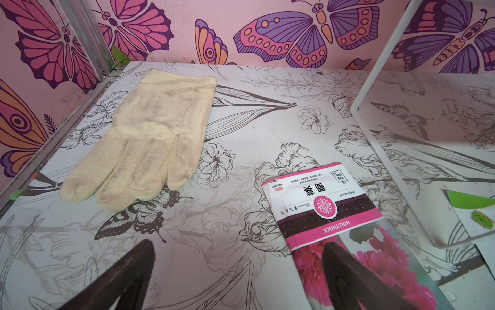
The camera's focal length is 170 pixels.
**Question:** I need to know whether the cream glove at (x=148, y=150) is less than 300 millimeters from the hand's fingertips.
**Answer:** Yes.

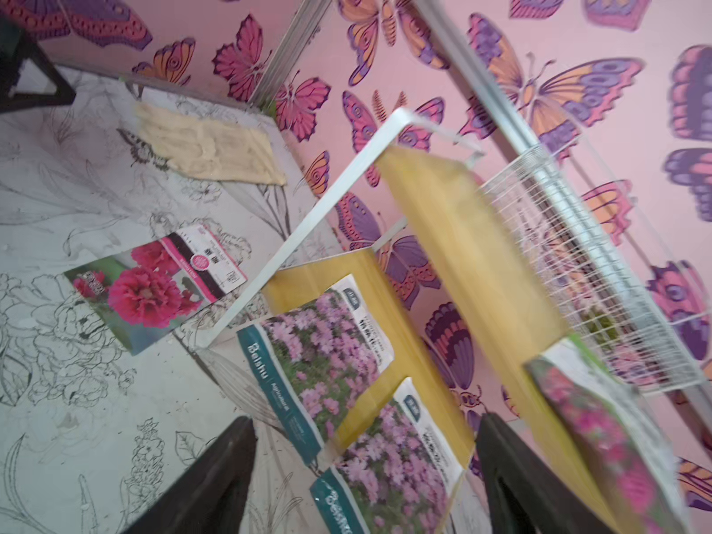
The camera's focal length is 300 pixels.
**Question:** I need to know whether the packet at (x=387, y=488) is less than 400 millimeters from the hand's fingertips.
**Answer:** Yes.

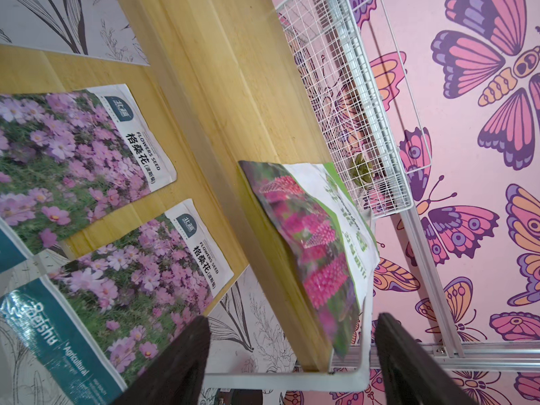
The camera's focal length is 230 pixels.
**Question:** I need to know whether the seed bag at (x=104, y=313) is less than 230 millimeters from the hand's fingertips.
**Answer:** Yes.

